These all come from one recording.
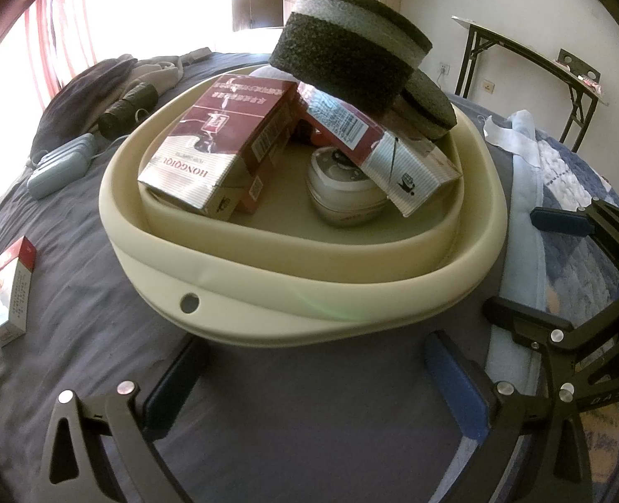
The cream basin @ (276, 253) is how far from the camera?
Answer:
8.9 cm.
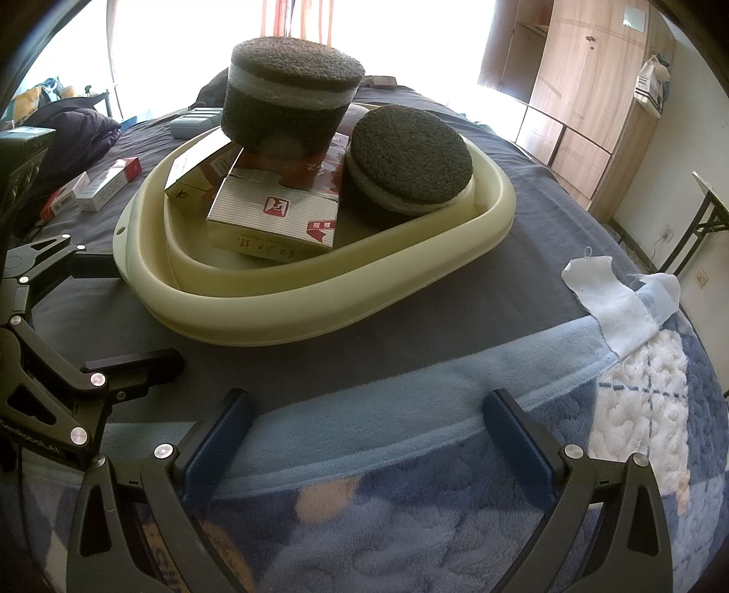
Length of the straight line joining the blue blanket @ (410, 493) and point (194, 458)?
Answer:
8.0 cm.
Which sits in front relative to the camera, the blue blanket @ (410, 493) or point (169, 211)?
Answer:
The blue blanket @ (410, 493).
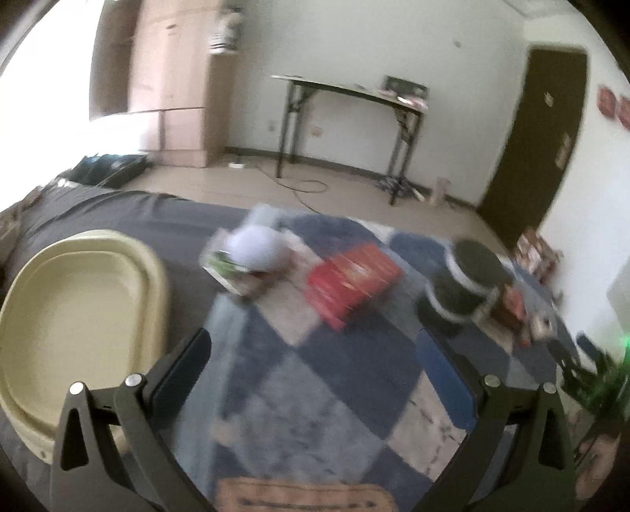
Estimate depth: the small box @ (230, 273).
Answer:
20.8 cm.
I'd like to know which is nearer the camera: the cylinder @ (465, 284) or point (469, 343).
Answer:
The cylinder @ (465, 284).
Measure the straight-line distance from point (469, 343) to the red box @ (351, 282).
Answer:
16.4 cm.
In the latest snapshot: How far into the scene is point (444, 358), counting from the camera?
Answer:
7.9 cm.
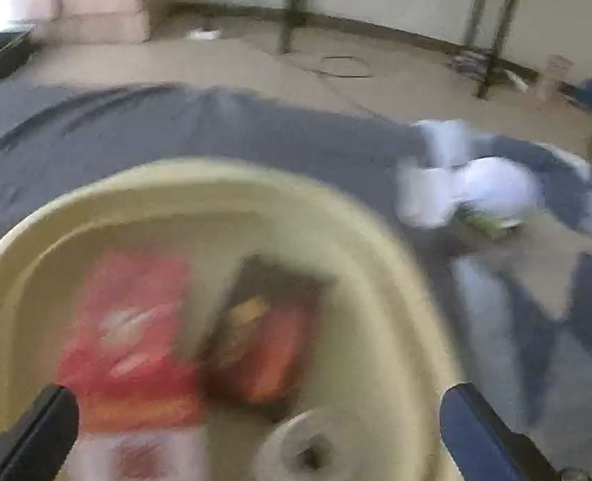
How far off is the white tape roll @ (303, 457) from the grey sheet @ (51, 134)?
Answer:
29.7 cm.
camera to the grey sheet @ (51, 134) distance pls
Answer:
29.6 cm.
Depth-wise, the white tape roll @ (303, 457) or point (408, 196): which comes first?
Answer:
The white tape roll @ (303, 457).
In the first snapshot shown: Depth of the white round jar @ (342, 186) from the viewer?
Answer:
10.9 cm.
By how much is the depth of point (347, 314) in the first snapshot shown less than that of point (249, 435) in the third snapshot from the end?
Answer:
3.2 cm.
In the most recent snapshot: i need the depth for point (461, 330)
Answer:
24.2 cm.
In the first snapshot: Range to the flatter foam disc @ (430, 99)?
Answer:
13.7 cm.
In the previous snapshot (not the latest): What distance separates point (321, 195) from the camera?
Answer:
135.7 cm.
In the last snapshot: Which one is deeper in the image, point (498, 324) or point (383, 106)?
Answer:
Point (383, 106).
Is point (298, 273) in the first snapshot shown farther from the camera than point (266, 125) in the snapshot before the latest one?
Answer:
Nope.
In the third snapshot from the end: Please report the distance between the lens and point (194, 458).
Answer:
6.8 cm.
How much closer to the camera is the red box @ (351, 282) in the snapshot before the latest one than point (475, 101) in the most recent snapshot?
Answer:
120.5 cm.
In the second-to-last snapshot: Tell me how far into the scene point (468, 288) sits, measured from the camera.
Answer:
17.0 cm.
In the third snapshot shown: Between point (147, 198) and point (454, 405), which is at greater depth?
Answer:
Point (147, 198).
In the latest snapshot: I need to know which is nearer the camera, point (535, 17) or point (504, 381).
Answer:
Point (504, 381).
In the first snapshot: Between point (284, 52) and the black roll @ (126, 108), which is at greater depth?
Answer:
The black roll @ (126, 108).
